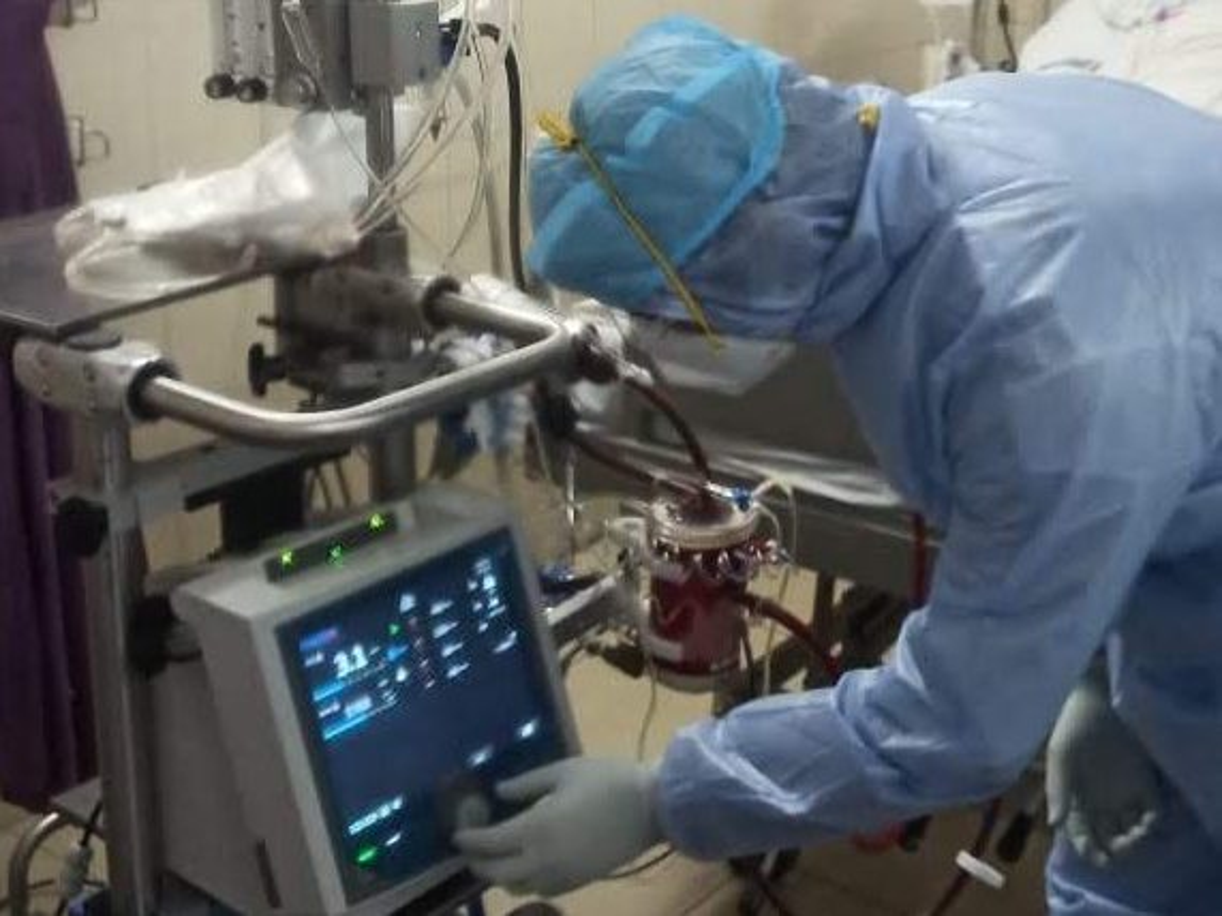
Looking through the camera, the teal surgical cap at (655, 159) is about 2.11 meters away.
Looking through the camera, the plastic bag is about 2.33 meters away.
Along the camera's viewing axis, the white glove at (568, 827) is 2.26 meters out.
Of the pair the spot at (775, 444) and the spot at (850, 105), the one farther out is the spot at (775, 444).
